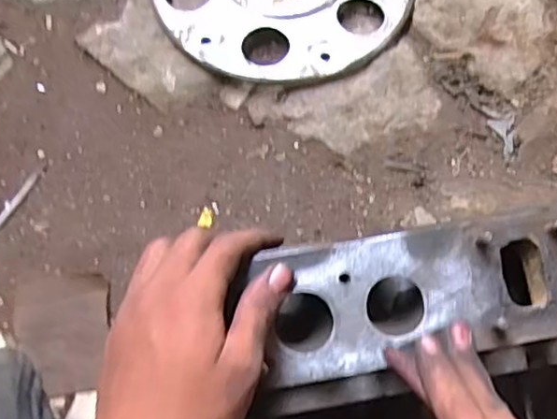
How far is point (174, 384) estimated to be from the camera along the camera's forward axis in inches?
12.04

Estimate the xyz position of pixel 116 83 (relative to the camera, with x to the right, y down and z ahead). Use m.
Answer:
(-0.153, -0.121, 0.616)

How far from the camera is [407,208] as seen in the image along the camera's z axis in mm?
554

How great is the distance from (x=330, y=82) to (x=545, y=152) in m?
0.218

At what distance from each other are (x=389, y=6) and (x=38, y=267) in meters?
0.405

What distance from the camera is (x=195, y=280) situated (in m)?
0.339

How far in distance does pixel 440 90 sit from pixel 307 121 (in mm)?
135

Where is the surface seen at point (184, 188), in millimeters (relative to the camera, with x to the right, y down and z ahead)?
(-84, -19, 584)

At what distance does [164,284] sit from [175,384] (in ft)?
0.187

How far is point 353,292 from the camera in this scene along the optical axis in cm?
36.2

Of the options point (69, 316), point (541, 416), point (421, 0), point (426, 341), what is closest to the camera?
point (426, 341)

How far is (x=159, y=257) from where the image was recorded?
0.368m

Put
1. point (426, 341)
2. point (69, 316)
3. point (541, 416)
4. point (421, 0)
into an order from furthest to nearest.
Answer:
point (421, 0), point (69, 316), point (541, 416), point (426, 341)

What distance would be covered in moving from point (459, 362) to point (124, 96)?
418 mm

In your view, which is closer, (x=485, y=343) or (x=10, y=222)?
(x=485, y=343)

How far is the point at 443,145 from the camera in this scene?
22.68 inches

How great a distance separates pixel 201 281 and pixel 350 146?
0.274 metres

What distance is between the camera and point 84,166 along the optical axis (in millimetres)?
596

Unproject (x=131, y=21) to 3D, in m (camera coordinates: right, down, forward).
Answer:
(-0.143, -0.186, 0.632)

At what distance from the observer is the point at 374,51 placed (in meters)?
0.596

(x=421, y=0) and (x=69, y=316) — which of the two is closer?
(x=69, y=316)

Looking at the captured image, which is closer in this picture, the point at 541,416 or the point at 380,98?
the point at 541,416

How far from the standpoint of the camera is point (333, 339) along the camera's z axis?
0.360 m
